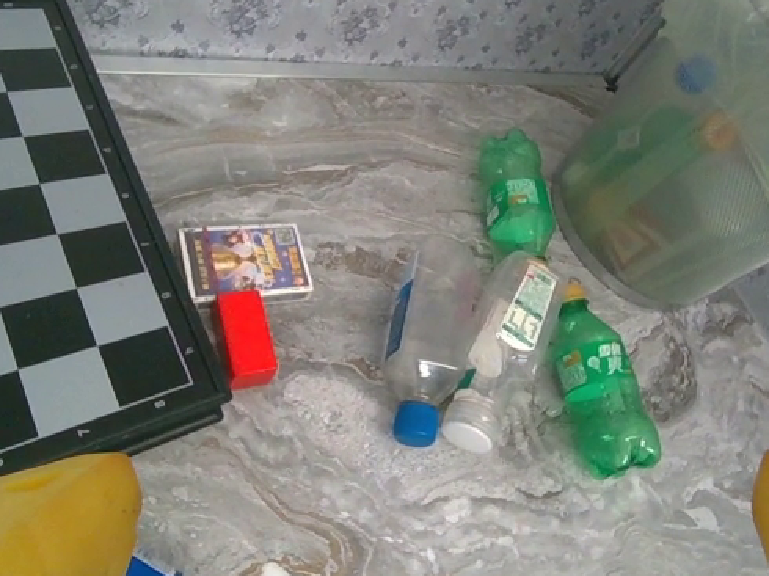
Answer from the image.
will need to grip the red block at <244, 328>, how wide is it
Measure in mm. No need to be exact. 29
Camera-to-bin at <735, 153> range (mm)? No need to be exact. 466
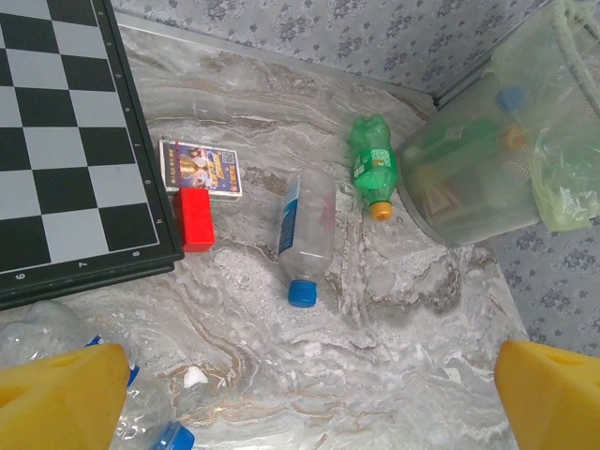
will need to grip the green bottle at <376, 171>, how wide is it
Measure in mm. No need to be exact. 57
Camera-to-green bottle at <376, 171> range (mm)? No need to be exact. 508
